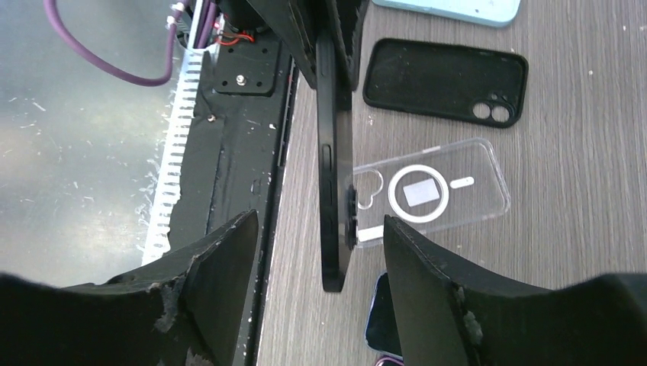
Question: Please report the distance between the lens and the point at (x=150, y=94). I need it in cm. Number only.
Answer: 38.1

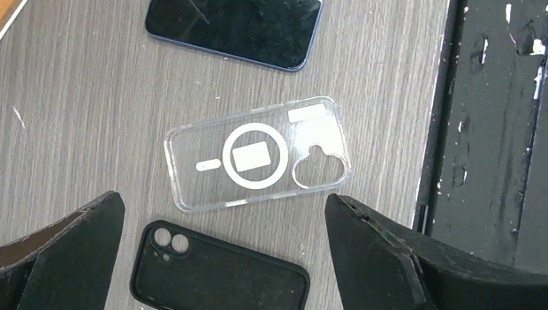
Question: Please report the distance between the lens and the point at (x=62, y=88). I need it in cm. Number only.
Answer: 34.7

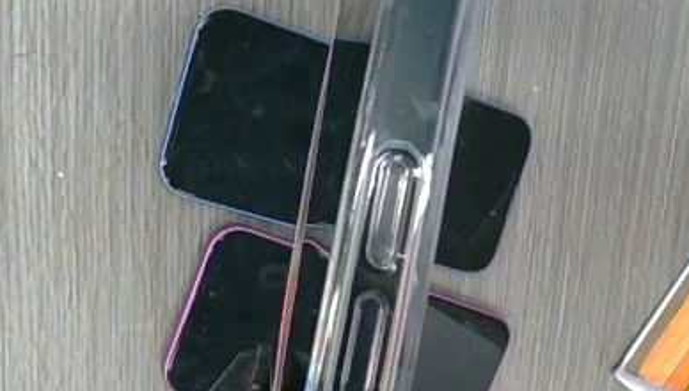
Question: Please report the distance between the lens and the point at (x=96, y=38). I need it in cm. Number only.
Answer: 27.4

